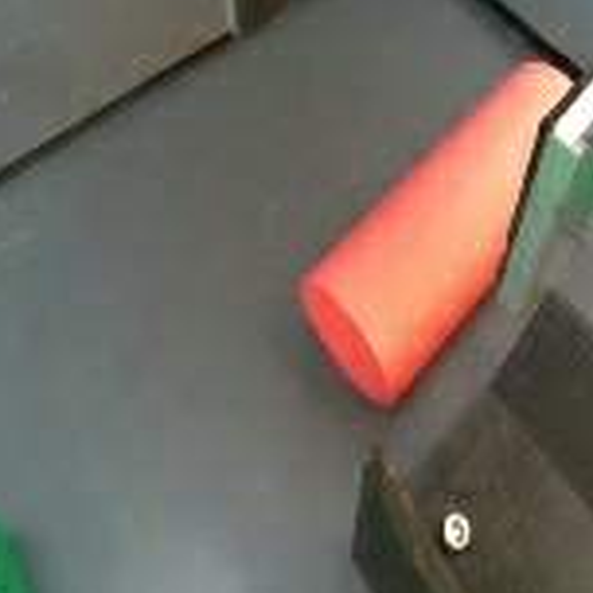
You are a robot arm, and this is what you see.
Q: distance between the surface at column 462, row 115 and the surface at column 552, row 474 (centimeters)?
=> 15 cm
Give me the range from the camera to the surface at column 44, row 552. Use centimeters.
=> 23 cm
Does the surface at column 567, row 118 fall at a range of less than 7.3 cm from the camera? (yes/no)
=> no
